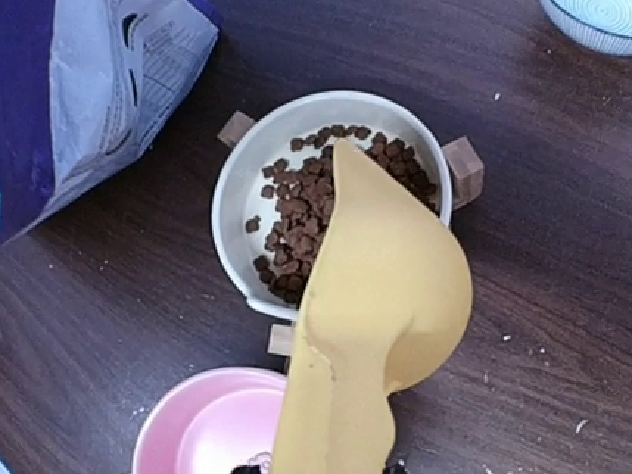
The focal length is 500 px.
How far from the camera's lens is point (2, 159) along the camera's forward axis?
111 millimetres

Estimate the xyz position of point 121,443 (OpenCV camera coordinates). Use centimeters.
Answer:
(-13.1, 14.1, 30.3)

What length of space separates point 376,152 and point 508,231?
0.090 m

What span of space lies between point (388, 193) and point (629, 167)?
0.704ft

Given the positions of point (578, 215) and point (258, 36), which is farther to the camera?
point (258, 36)

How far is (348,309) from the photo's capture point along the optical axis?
0.114 metres

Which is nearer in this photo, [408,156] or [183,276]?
[408,156]

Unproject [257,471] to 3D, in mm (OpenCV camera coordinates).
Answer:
(-11, 46, 90)

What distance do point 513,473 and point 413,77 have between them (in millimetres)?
253

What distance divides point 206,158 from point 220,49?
96 millimetres

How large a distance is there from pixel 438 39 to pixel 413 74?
0.114 feet

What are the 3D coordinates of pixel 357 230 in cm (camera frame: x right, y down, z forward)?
(1.0, -0.2, 12.6)

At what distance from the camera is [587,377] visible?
240 mm

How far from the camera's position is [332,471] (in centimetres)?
8.0

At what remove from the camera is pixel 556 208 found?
270mm

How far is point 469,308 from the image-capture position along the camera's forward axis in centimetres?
12.9

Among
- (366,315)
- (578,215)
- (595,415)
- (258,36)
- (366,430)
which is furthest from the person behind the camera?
(258,36)

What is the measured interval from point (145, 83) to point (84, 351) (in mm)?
198

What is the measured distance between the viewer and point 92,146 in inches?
6.52

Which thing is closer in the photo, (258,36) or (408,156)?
(408,156)

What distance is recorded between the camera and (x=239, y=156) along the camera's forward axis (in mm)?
276

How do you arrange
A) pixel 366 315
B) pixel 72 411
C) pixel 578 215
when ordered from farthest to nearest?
pixel 72 411 → pixel 578 215 → pixel 366 315

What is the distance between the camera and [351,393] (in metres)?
0.097
